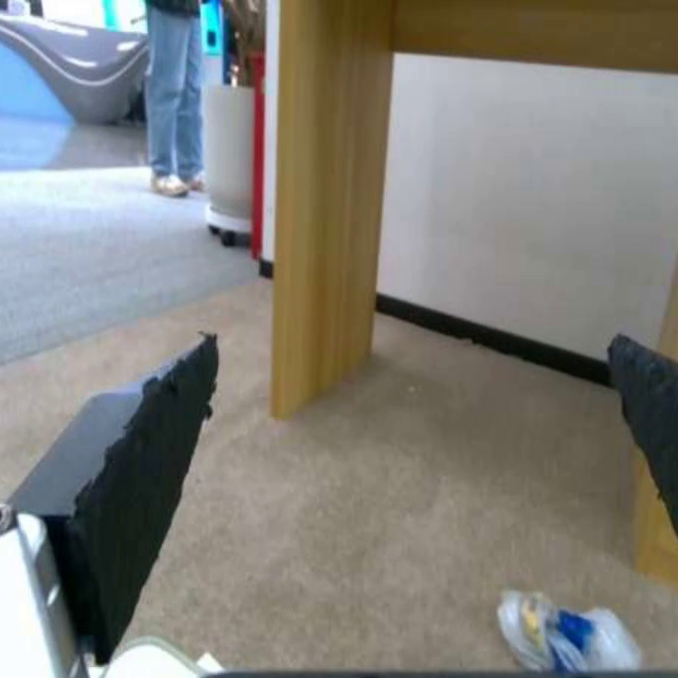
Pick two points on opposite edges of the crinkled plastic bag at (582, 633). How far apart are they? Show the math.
True size ≈ 14.4 cm
Edges: (501, 628), (632, 637)
Apparent size = √((632 - 501)² + (637 - 628)²) = 131 px
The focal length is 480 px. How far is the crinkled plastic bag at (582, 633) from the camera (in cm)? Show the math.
Distance from the camera = focal length · true size / apparent size = 480 · 14.4 / 131 = 52.8 cm
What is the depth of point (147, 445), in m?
0.085
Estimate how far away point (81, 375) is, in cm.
100.2
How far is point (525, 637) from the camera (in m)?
0.553
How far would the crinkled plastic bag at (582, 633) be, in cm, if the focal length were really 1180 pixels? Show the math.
Distance from the camera = focal length · true size / apparent size = 1180 · 14.4 / 131 = 129.7 cm
